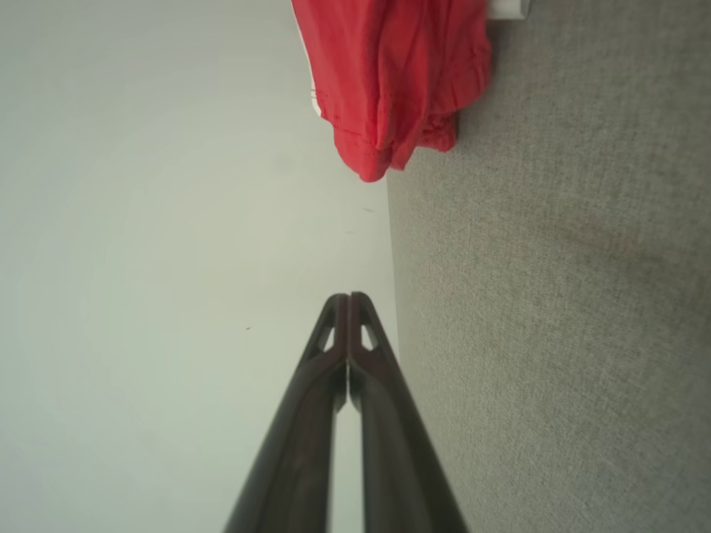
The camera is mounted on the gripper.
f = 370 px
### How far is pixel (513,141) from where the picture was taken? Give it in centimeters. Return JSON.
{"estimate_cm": 16.3}

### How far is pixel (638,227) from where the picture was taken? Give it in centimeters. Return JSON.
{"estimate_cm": 10.5}

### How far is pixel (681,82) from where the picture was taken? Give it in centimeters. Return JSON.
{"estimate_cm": 9.0}

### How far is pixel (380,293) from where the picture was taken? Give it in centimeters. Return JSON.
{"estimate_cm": 62.0}

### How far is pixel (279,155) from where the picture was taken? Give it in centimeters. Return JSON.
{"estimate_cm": 53.0}

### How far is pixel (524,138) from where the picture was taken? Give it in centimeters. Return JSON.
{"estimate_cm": 15.5}

